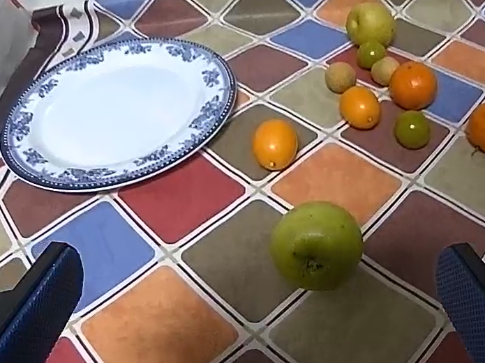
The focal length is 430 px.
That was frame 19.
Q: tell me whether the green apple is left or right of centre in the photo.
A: right
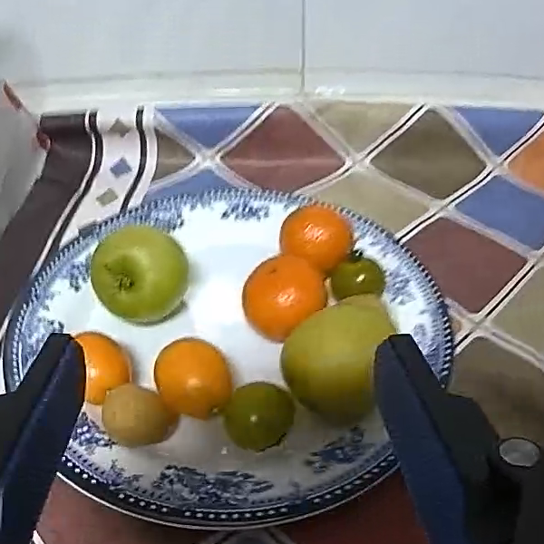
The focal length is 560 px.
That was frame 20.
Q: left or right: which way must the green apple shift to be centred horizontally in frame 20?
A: right
